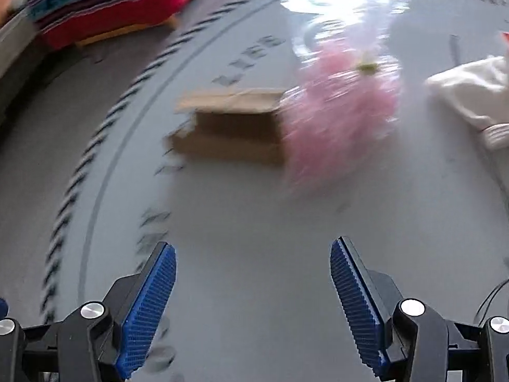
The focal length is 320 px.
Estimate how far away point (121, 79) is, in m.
1.186
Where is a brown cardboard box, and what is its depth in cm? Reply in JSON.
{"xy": [231, 124], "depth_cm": 23.3}
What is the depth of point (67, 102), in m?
1.253
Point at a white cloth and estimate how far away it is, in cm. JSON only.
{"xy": [483, 91], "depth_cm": 18.0}
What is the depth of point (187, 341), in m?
0.177
